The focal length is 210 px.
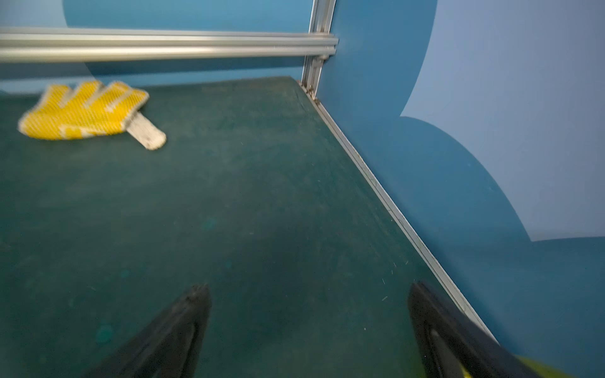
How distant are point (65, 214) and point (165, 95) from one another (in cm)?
24.8

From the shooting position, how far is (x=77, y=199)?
0.834ft

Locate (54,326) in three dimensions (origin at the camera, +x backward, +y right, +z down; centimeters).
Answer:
(-18.4, -21.5, 11.9)

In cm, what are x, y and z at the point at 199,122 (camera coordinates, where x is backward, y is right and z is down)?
(-37.6, -18.2, -9.7)

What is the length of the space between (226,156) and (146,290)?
0.193 metres

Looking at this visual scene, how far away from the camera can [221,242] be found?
25.6cm

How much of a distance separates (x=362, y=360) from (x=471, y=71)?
0.305m

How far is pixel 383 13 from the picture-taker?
1.035ft

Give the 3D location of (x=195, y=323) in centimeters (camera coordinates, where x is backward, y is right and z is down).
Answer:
(-8.5, -4.3, 5.3)

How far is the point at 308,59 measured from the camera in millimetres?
485

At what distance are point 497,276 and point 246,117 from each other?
43.0 centimetres

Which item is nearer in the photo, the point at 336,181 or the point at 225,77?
the point at 336,181

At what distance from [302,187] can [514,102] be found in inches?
9.98

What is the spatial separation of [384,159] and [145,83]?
1.508 feet

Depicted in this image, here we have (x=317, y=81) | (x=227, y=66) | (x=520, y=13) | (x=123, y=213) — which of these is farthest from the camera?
(x=317, y=81)

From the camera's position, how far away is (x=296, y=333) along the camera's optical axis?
0.214 m

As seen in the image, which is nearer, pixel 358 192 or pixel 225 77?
pixel 358 192

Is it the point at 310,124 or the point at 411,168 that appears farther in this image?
the point at 310,124

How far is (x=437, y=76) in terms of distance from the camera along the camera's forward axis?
264 millimetres

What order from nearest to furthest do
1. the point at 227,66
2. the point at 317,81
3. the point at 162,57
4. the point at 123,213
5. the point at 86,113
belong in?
the point at 123,213 < the point at 86,113 < the point at 162,57 < the point at 227,66 < the point at 317,81

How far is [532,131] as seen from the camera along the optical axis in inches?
7.76

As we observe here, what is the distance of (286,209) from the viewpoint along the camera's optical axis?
301 millimetres

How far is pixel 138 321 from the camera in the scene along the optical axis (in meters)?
0.197
